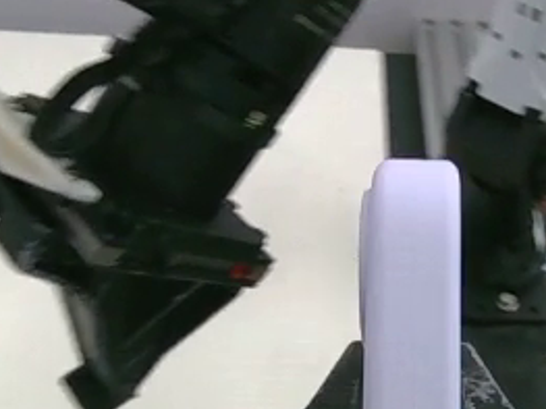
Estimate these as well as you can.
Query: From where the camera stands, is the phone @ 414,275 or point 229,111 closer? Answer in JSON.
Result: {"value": "phone @ 414,275"}
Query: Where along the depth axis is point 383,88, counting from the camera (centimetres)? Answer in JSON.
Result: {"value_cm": 80.0}
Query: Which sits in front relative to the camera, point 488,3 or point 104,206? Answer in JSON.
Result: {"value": "point 104,206"}
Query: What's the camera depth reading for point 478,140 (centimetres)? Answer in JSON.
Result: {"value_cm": 55.8}
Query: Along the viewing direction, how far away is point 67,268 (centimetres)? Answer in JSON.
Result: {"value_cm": 28.4}
